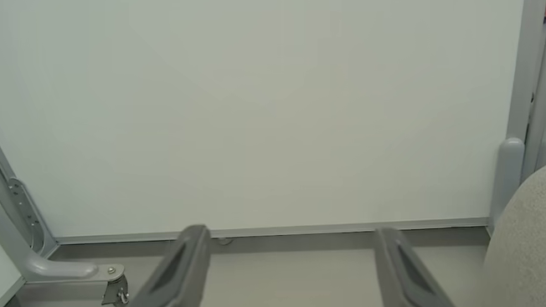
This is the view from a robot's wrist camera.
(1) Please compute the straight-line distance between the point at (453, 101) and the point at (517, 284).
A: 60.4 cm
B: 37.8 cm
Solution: B: 37.8 cm
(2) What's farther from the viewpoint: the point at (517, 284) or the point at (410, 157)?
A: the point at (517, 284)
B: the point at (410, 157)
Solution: B: the point at (410, 157)
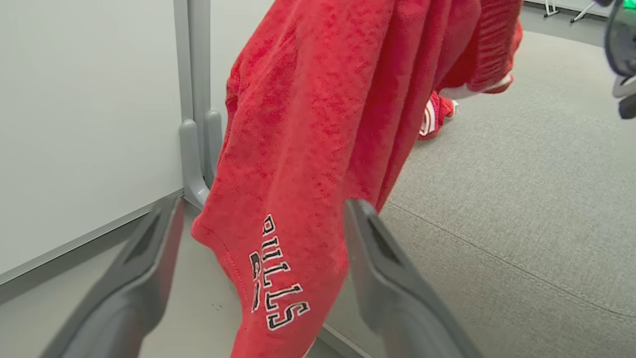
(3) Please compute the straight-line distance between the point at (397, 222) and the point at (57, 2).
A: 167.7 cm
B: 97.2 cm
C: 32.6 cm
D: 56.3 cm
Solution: D: 56.3 cm
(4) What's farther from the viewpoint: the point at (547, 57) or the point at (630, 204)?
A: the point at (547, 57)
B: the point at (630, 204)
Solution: A: the point at (547, 57)
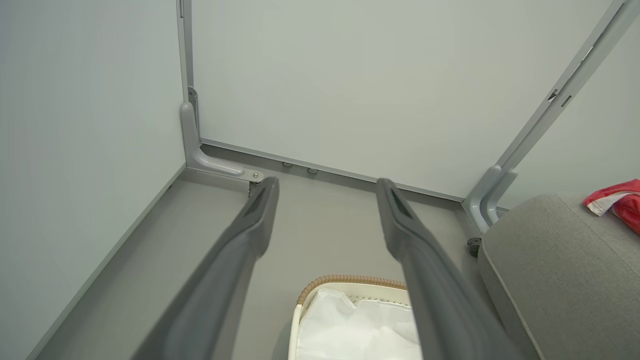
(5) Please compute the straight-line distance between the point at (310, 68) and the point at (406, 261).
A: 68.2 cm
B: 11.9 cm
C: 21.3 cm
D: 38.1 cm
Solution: A: 68.2 cm
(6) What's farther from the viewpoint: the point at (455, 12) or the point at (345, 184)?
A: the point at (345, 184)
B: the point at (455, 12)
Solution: A: the point at (345, 184)
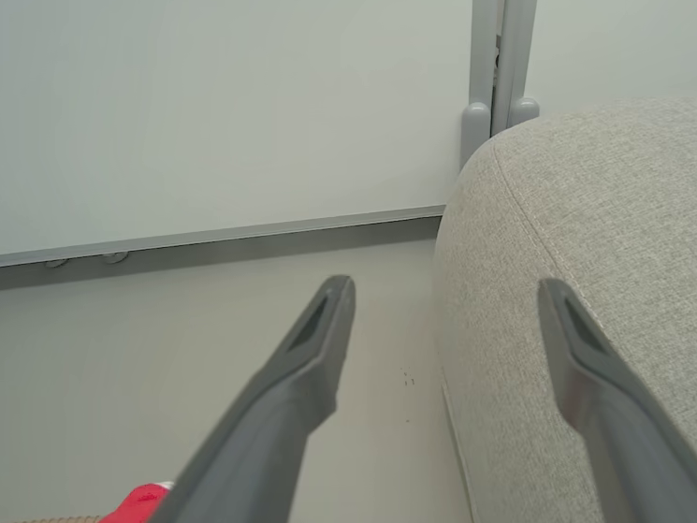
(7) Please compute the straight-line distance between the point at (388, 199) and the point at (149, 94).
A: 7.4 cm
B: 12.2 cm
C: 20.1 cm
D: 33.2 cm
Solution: D: 33.2 cm
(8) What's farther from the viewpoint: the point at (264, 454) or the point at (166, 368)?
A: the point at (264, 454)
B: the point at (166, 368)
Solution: B: the point at (166, 368)
